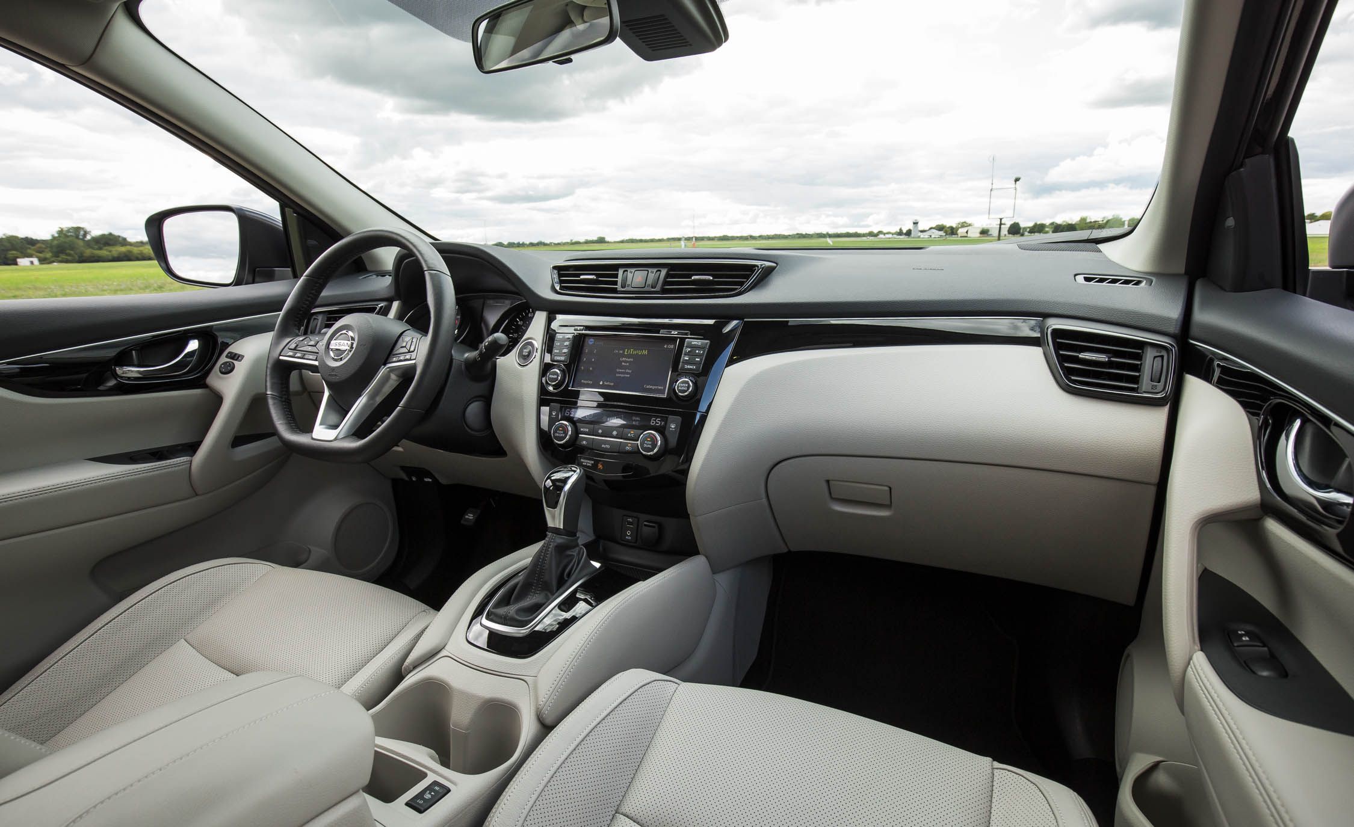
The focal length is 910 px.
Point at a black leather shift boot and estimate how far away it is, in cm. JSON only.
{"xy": [542, 580], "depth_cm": 122.9}
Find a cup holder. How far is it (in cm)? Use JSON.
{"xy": [452, 726], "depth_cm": 108.8}
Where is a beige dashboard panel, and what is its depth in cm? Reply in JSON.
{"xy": [930, 430], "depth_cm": 117.4}
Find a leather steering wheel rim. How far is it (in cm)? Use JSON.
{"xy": [421, 365], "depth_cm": 123.4}
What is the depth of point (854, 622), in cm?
152.1
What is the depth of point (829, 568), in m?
1.553
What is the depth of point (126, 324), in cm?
147.1
